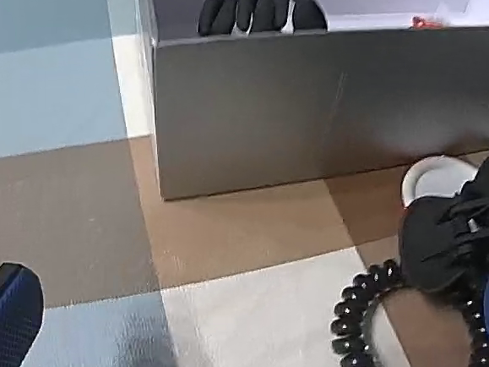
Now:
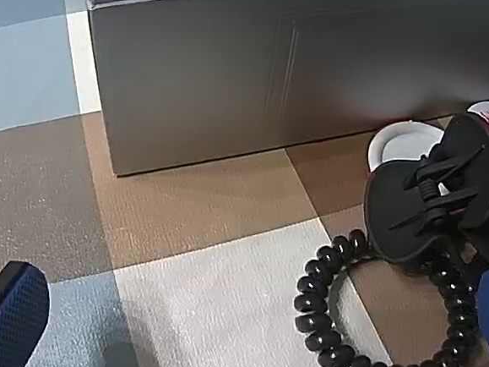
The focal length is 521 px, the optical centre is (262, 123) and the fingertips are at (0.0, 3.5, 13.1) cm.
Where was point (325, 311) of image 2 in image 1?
[359, 335]
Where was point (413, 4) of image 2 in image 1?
[451, 49]
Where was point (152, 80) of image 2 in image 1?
[203, 112]
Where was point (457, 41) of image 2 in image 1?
out of view
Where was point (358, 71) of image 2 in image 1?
[396, 109]
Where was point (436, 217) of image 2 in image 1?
[465, 252]
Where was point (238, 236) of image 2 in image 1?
[278, 262]
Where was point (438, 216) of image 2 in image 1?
[467, 251]
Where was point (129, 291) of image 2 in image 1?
[174, 311]
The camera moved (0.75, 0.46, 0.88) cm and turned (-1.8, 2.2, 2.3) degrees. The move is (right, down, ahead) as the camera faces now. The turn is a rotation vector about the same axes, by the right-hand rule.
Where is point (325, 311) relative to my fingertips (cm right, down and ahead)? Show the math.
In image 1: (359, 335)
Lens distortion: too large to triangulate
Estimated depth ≈ 13.0 cm
Right of the camera ≈ 1.7 cm
Down from the camera ≈ 4.9 cm
Offset = (right, down, depth) - fingertips = (1.7, 4.9, 13.0) - (0.0, 3.5, 13.1) = (1.7, 1.4, -0.1) cm
If I closed now, would that point be between the fingertips? maybe
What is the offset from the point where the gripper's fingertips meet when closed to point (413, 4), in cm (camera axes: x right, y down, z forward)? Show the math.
In image 1: (451, 49)
Lens distortion: significant, but it mostly cancels in the depth
With the camera's turn undone = (451, 49) rotated by (1.8, -2.2, -2.3) degrees = (426, 26)
Shift in y = 26 - 4 = 22 px
Pixels from centre = 26 - 123 = -97 px
Depth = (focal length × move down - pixels from centre × move ahead) / shift = (521 × 0.46 - (-97) × 0.88) / 22 = (239.66 - (-85.36)) / 22 = 325.02 / 22 = 14.8 cm
Right of the camera ≈ 4.5 cm
Down from the camera ≈ -3.5 cm
Offset = (right, down, depth) - fingertips = (4.5, -3.5, 14.8) - (0.0, 3.5, 13.1) = (4.5, -7.0, 1.7) cm
If I closed now, would that point be between the fingertips? no
